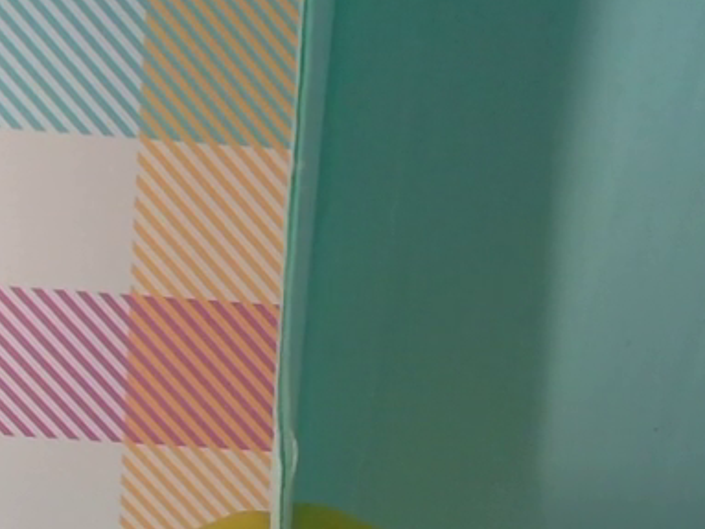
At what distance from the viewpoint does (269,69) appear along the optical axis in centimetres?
39.8

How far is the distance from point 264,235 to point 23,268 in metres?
0.137

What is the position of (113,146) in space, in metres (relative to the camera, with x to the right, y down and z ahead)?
(-0.133, -0.065, 0.390)

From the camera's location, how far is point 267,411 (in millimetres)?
417

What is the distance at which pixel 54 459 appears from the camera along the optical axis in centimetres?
40.3

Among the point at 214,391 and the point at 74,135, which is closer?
the point at 74,135

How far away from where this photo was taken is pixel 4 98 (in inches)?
14.90

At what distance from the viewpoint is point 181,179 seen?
39.7 cm

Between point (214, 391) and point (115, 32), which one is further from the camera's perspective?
point (214, 391)

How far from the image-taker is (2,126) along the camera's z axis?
0.380 metres

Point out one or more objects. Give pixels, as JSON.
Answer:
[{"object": "teal box wall", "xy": [578, 203]}]

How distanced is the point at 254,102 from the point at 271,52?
0.093ft

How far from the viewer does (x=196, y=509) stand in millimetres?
419

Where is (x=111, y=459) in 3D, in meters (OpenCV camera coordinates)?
(-0.141, 0.114, 0.408)

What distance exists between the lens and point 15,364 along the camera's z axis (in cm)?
39.4

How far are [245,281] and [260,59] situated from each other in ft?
0.403
